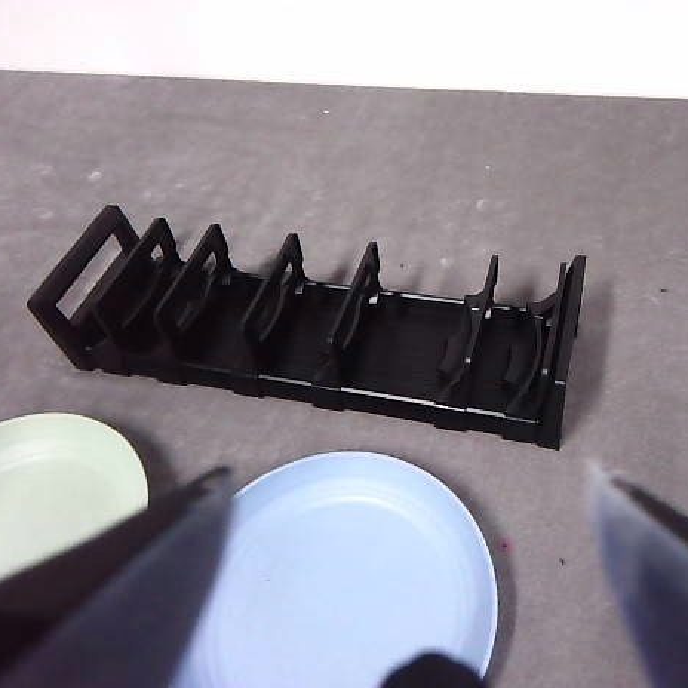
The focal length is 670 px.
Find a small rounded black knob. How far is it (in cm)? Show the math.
Pixel: (435, 687)
Edge pixels: (383, 682), (487, 682)
Size in the image = 487 - 383 = 104 px
True size ≈ 6.0 cm
Distance from the camera = focal length * true size / size in the image = 670 * 6.0 / 104 = 38.7 cm
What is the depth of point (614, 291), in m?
0.56
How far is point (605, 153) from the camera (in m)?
0.68
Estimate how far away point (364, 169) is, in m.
0.70
